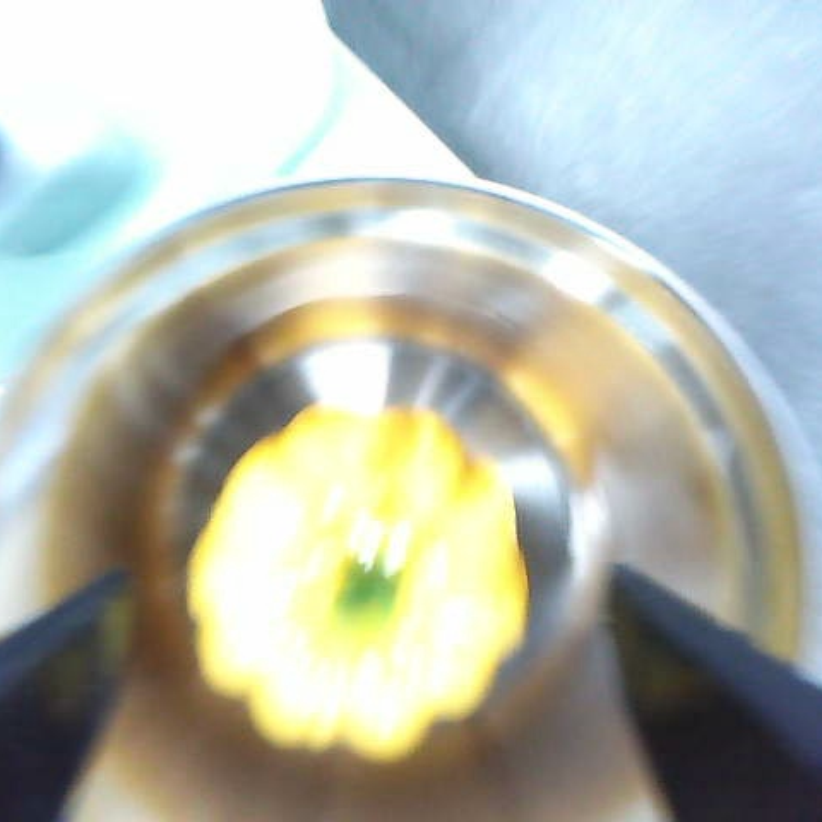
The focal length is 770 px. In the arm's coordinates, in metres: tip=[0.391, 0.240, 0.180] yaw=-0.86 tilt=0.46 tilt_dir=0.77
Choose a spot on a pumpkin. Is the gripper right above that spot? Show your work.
Pumpkin: pixel (353, 584)
Going straight down, the gripper lands at: (372, 563)
Offset right in the image ≈ -0.004 m
Offset up in the image ≈ -0.005 m
Image right, in the arm's axes = (cos(yaw), sin(yaw)) = (cos(-0.86), sin(-0.86)) = (0.652, -0.758)
Image up, in the arm's axes = (-sin(yaw), cos(yaw)) = (0.758, 0.652)
Move = offset right * image right + offset up * image up = -0.004 * (0.652, -0.758) + (-0.005) * (0.758, 0.652) = (-0.006, 0.000) m
Goal = tip + move = (0.391, 0.240) + (-0.006, 0.000) = (0.385, 0.240) m
Distance to move = sqrt((-0.006)^2 + 0.000^2) = 0.006 m
Lined up (within 0.02 m)? 0.006 < 0.02, so yes
